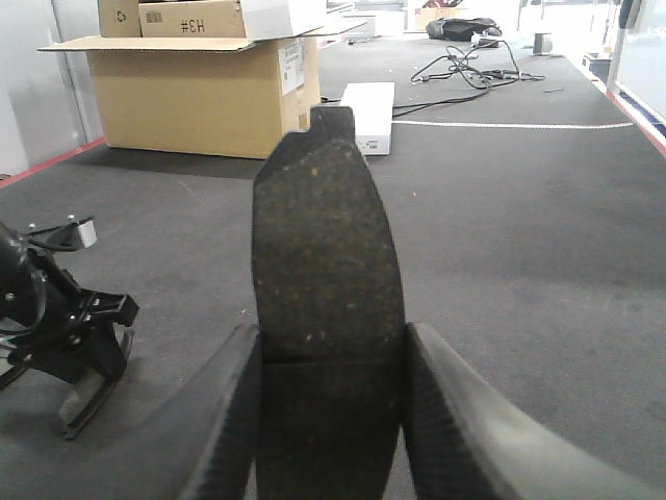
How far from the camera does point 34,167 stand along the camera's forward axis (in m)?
1.163

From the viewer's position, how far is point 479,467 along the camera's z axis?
0.069m

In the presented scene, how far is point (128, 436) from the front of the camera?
0.073 metres

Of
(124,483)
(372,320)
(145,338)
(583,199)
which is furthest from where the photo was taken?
(583,199)

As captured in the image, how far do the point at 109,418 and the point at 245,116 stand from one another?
739mm

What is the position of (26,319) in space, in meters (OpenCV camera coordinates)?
(-0.237, 0.066, 0.403)

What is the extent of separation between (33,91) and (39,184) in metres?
0.270

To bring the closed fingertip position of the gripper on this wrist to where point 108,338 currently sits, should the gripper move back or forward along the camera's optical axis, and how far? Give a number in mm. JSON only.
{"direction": "forward", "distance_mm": 355}

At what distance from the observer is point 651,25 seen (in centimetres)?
129.7

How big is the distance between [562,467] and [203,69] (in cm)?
109.3

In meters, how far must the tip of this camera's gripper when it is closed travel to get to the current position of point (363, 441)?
0.020

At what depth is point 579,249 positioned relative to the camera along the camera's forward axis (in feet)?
2.321

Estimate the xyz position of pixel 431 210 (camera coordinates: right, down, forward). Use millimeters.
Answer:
(164, -38, 844)

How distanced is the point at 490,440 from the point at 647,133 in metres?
1.304

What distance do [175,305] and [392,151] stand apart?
667 mm

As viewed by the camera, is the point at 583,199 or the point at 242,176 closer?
the point at 583,199

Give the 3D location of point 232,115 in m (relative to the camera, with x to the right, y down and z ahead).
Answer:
(-0.208, -0.251, 1.087)

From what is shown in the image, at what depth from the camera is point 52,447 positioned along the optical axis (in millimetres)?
441

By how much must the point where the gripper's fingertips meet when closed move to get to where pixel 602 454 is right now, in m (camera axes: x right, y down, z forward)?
(0.214, 0.144, 0.288)

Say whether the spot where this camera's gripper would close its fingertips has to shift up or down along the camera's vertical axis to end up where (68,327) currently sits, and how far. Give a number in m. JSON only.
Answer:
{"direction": "down", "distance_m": 0.048}

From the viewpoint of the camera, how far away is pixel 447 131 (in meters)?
1.254

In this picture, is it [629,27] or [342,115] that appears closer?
[342,115]

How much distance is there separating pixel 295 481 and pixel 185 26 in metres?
1.101

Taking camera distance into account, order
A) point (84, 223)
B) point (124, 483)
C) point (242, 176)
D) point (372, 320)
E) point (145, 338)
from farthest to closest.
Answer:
point (242, 176) → point (145, 338) → point (84, 223) → point (372, 320) → point (124, 483)

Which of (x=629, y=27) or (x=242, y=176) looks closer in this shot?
(x=242, y=176)

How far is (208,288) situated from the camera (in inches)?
25.85

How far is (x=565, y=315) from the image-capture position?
57.5cm
